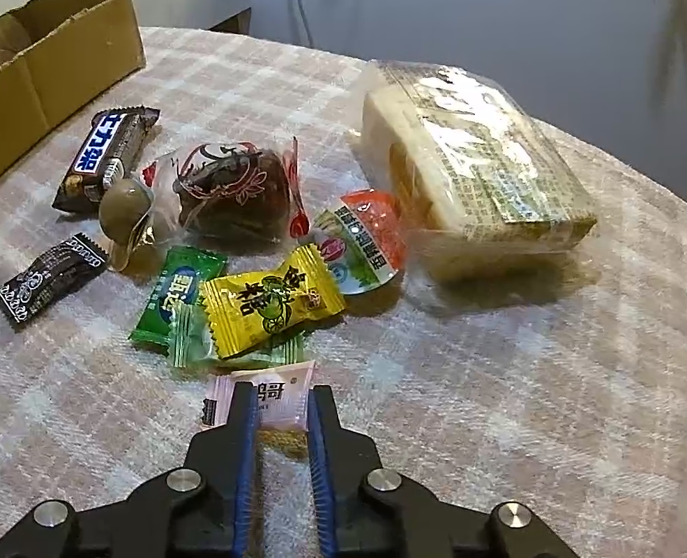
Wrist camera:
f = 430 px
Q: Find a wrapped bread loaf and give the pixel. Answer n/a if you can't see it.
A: (470, 175)
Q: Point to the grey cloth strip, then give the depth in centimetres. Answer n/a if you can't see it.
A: n/a
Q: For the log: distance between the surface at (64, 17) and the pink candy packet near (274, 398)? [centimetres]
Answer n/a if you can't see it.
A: 36.2 cm
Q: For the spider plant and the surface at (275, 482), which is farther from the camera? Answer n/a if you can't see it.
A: n/a
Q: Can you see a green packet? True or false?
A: true
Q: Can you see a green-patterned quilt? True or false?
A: false
